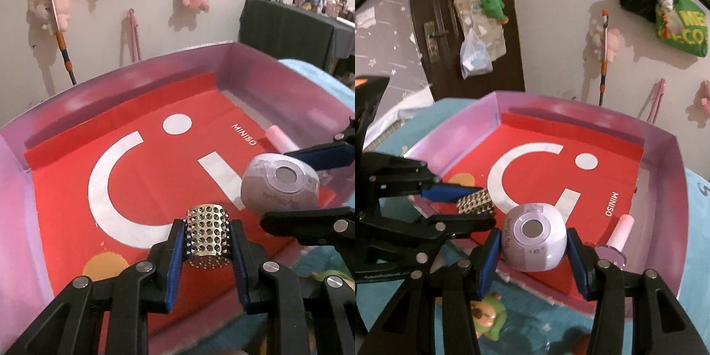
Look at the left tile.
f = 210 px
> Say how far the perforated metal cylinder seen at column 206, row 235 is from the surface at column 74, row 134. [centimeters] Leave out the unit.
18.1
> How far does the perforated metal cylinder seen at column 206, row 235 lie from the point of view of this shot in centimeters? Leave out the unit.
10.3
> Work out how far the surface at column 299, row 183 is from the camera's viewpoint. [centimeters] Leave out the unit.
10.8
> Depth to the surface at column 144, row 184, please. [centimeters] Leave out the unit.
19.0
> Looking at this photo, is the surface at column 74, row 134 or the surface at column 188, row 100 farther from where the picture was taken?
surface at column 188, row 100
